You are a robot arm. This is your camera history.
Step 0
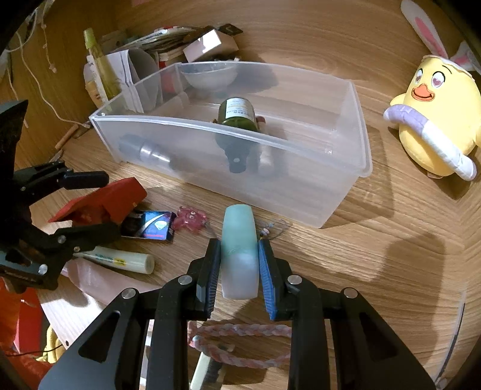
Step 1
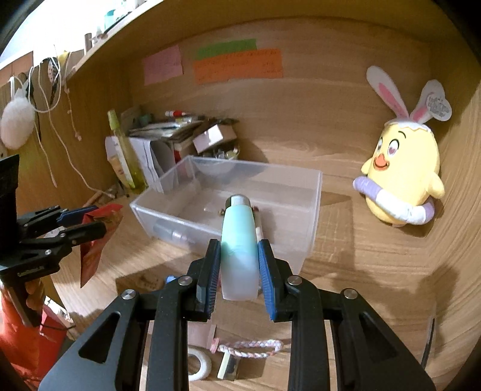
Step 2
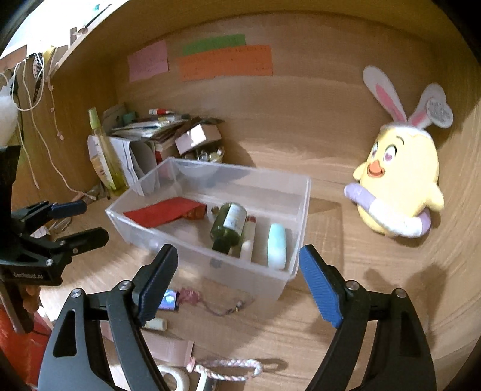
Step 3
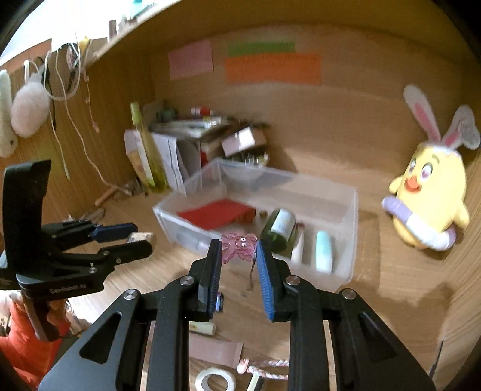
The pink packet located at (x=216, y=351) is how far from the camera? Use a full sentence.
Judging by eye, the pink packet located at (x=216, y=351) is 149 millimetres from the camera.
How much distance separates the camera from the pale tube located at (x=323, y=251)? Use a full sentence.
The pale tube located at (x=323, y=251) lies at roughly 231 millimetres from the camera.
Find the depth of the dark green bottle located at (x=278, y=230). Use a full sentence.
The range from the camera to the dark green bottle located at (x=278, y=230) is 234 millimetres.
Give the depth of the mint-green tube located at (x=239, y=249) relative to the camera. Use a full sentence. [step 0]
The camera is separated from the mint-green tube located at (x=239, y=249) by 112 millimetres.
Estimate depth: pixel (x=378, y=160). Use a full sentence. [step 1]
Measured from the camera, pixel (x=378, y=160) is 231 millimetres away.
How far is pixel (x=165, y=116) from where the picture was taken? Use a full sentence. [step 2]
Pixel (x=165, y=116) has a depth from the camera of 371 millimetres.
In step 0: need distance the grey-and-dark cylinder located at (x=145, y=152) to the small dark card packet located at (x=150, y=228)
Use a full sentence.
The straight-line distance between the grey-and-dark cylinder located at (x=145, y=152) and the small dark card packet located at (x=150, y=228) is 75 millimetres.
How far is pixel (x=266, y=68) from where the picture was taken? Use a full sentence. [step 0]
Relative to the camera, pixel (x=266, y=68) sits at a depth of 183 millimetres.
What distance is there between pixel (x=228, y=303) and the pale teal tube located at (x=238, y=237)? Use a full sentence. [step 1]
The real-world distance between pixel (x=228, y=303) and the pale teal tube located at (x=238, y=237) is approximately 129 millimetres.
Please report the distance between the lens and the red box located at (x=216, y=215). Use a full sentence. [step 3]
Along the camera's viewing axis, the red box located at (x=216, y=215) is 252 millimetres out.
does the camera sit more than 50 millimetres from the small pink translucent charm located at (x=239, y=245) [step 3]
yep
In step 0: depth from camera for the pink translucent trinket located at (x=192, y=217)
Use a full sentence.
The depth of the pink translucent trinket located at (x=192, y=217) is 151 millimetres.
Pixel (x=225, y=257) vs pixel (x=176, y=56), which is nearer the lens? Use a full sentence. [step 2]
In the depth comparison of pixel (x=225, y=257) and pixel (x=176, y=56), the closer one is pixel (x=225, y=257).
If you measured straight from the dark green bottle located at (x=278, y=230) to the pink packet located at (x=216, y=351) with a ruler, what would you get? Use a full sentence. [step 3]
The distance separating the dark green bottle located at (x=278, y=230) and the pink packet located at (x=216, y=351) is roughly 167 millimetres.
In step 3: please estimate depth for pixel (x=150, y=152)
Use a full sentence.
Along the camera's viewing axis, pixel (x=150, y=152) is 360 millimetres out.
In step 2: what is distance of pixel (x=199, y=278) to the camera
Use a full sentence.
The distance between the lens and pixel (x=199, y=278) is 221 millimetres.
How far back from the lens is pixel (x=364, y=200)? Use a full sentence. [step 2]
Pixel (x=364, y=200) is at a depth of 207 millimetres.
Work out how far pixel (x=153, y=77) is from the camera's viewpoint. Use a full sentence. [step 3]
From the lens, pixel (x=153, y=77) is about 431 millimetres away.
